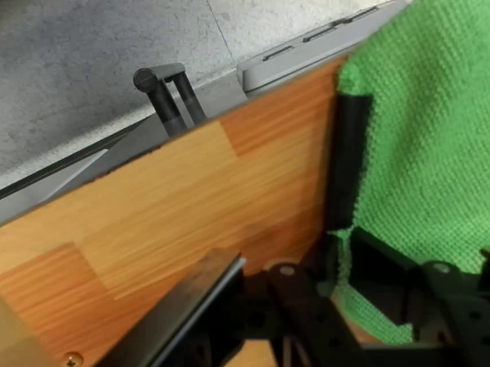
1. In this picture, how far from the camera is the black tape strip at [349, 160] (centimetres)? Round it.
around 16 cm
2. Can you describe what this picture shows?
A black gripper is at a green knitted cloth with a black strip along its edge, over a wooden surface with a grey metal edge and a grey floor beyond.
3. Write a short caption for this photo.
A black gripper at the edge of a green cloth on a wooden surface.
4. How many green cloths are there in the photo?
One green cloth
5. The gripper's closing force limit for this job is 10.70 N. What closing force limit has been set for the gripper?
10.70 N
